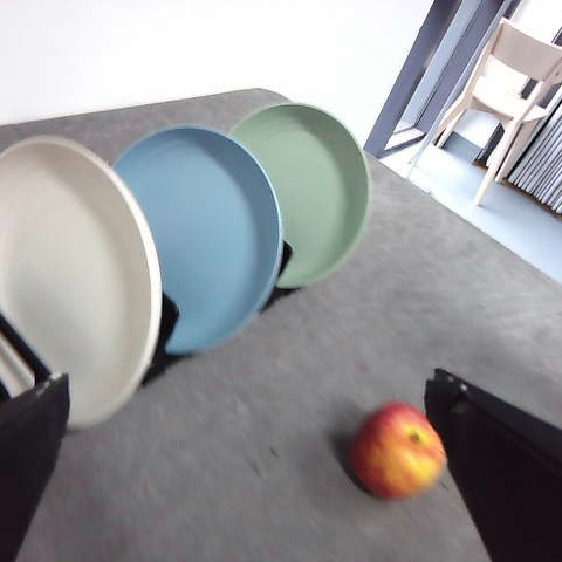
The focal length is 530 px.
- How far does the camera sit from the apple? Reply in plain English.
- The camera is 43.0 centimetres from the apple.
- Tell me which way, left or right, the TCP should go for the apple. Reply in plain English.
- It's right for the apple.
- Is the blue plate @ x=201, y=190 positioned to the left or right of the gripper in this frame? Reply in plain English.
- The blue plate? left.
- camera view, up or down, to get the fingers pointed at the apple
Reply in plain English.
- Down, in the camera frame.
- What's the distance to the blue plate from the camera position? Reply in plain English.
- I'd estimate 48.7 centimetres.
